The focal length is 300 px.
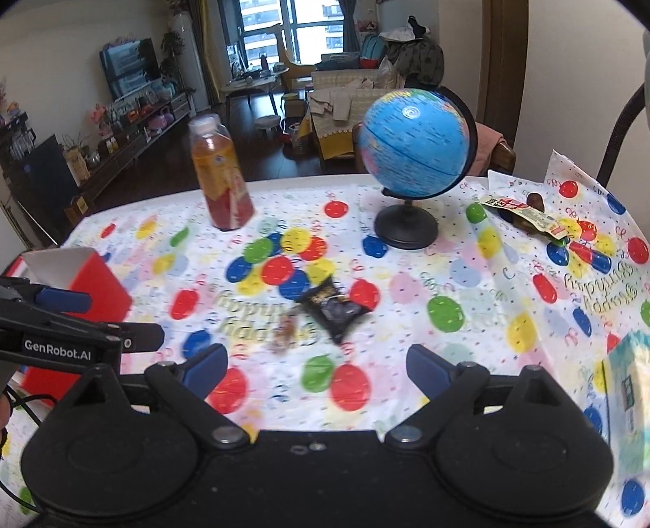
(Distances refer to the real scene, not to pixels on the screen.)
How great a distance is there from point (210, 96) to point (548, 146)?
187.83 inches

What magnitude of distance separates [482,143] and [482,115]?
148.5 centimetres

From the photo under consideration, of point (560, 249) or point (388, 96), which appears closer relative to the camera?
point (388, 96)

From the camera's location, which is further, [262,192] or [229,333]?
[262,192]

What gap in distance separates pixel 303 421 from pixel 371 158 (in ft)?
0.97

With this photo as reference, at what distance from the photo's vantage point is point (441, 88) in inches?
11.33

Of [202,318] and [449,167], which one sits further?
[202,318]

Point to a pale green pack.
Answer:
[627,390]

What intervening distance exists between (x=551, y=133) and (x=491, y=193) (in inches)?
20.69

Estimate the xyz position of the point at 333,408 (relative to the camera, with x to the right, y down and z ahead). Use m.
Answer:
(0.014, 0.128, 0.275)

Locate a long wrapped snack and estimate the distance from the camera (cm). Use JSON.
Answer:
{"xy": [524, 213], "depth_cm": 39.5}

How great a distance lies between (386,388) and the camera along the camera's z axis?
0.28 m

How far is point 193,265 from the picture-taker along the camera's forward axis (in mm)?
437

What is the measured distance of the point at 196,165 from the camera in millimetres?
407

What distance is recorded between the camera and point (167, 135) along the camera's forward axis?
339.5 centimetres

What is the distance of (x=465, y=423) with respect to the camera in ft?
0.18

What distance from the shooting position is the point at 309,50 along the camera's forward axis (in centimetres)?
373.6

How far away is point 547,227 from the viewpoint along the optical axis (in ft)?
1.19

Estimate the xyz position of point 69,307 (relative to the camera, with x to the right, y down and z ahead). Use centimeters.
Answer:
(-21.3, 2.6, 19.2)
